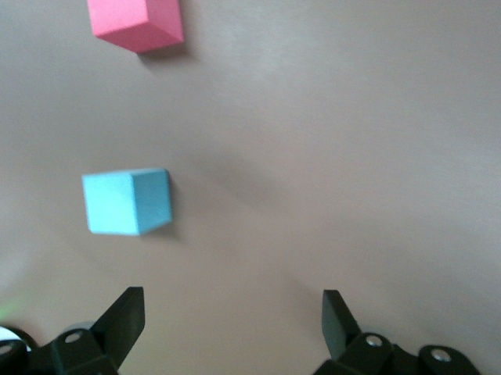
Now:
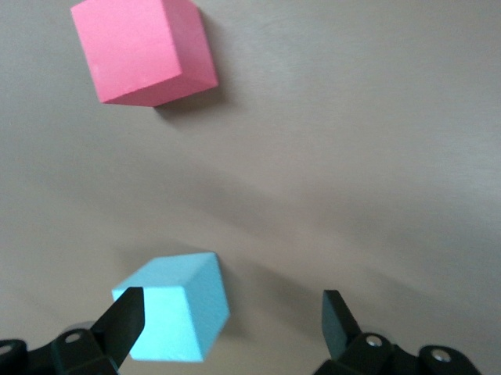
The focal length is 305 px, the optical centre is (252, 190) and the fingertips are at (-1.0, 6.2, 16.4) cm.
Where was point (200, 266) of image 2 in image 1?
[150, 172]
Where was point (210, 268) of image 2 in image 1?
[159, 177]
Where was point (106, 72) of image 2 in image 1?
[100, 14]
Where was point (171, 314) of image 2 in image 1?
[120, 196]
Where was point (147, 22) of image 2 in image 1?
out of view
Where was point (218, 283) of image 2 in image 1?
[164, 190]
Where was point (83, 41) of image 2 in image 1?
out of view
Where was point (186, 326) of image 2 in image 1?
[129, 206]
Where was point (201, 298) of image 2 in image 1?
[147, 193]
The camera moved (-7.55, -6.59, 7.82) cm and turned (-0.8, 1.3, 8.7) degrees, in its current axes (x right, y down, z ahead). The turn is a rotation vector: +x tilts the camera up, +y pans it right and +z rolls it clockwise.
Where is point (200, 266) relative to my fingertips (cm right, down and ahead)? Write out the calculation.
In image 1: (150, 172)
Lens distortion: small
Corrected for the turn = (150, 172) rotated by (0.8, -1.3, -8.7) degrees = (140, 184)
Parallax in y = 184 - 266 = -82 px
Pixels from centre = 184 - 190 = -6 px
Depth = (focal length × move down - pixels from centre × move ahead) / parallax = (305 × (-6.59) - (-6) × 7.82) / (-82) = (-2009.95 - (-46.92)) / (-82) = -1963.03 / (-82) = 23.9 cm
Right of the camera = (x - centre x) × depth / focal length = (200 - 252) × 23.9 / 305 = -4.1 cm
Down from the camera = (y - centre y) × depth / focal length = (266 - 190) × 23.9 / 305 = 6.0 cm
Offset = (right, down, depth) - fingertips = (-4.1, 6.0, 23.9) - (-1.0, 6.2, 16.4) = (-3.1, -0.2, 7.5) cm
If I closed now, would that point be between the fingertips? no
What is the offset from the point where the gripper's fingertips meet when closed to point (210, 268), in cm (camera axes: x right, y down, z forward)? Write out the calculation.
In image 1: (159, 177)
Lens distortion: small
Corrected for the turn = (159, 177) rotated by (0.8, -1.3, -8.7) degrees = (150, 187)
Parallax in y = 187 - 268 = -81 px
Pixels from centre = 187 - 190 = -3 px
Depth = (focal length × move down - pixels from centre × move ahead) / parallax = (305 × (-6.59) - (-3) × 7.82) / (-81) = (-2009.95 - (-23.46)) / (-81) = -1986.49 / (-81) = 24.5 cm
Right of the camera = (x - centre x) × depth / focal length = (210 - 252) × 24.5 / 305 = -3.4 cm
Down from the camera = (y - centre y) × depth / focal length = (268 - 190) × 24.5 / 305 = 6.3 cm
Offset = (right, down, depth) - fingertips = (-3.4, 6.3, 24.5) - (-1.0, 6.2, 16.4) = (-2.4, 0.1, 8.1) cm
If I closed now, would that point be between the fingertips? no
